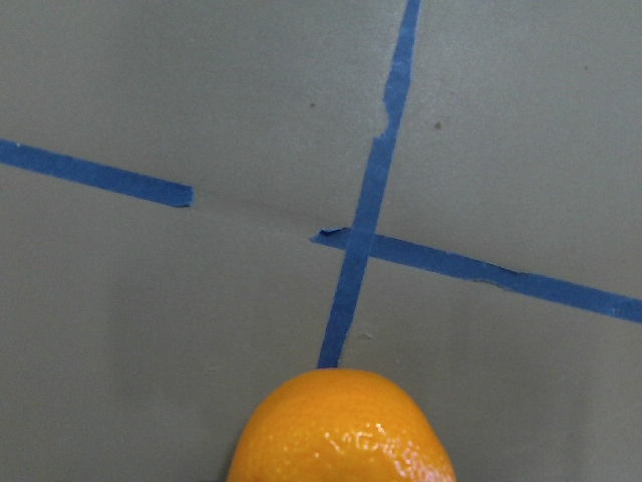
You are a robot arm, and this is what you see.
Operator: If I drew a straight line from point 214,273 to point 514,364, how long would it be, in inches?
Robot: It comes to 5.1 in.
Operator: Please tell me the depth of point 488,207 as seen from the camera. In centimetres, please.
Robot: Point 488,207 sits about 19.7 cm away.
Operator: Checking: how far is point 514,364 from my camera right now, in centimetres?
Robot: Roughly 19.1 cm.
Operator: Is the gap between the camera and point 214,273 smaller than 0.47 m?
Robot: yes
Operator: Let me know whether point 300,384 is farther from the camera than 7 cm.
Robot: yes
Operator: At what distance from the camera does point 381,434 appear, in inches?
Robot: Close to 5.4 in.
